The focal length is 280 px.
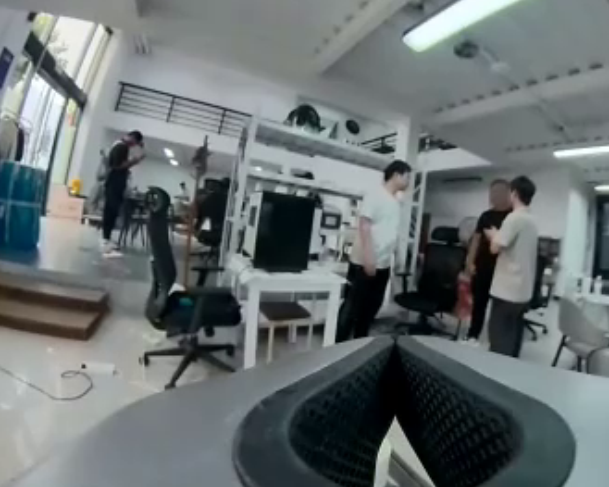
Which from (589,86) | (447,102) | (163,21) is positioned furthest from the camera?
(447,102)

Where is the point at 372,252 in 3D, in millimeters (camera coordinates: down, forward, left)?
(78, 2101, -513)

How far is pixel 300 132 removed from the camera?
2348 mm

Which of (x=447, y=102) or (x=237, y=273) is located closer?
(x=237, y=273)

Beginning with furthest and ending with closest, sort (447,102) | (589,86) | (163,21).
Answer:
(447,102), (163,21), (589,86)

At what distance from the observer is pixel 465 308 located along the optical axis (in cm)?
260.4

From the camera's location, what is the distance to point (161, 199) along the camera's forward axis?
1.730 meters

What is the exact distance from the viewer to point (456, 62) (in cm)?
212.6

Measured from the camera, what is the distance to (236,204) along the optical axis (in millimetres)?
2277

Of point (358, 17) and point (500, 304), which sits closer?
point (500, 304)

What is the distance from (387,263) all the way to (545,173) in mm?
4570

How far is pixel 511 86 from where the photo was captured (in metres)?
2.173

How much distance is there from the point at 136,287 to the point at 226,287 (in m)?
1.491

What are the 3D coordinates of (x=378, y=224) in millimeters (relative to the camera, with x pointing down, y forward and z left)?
(-136, 2101, -561)

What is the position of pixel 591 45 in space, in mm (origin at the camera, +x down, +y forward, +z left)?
(-1621, 1144, -2272)

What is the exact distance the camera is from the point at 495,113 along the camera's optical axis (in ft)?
9.020

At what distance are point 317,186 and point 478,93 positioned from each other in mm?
2254

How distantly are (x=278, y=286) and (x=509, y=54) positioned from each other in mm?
2771

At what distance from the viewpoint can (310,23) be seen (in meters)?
2.148

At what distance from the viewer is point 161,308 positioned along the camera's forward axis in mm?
1641

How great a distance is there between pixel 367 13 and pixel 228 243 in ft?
7.781

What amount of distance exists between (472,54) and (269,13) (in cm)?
184.7
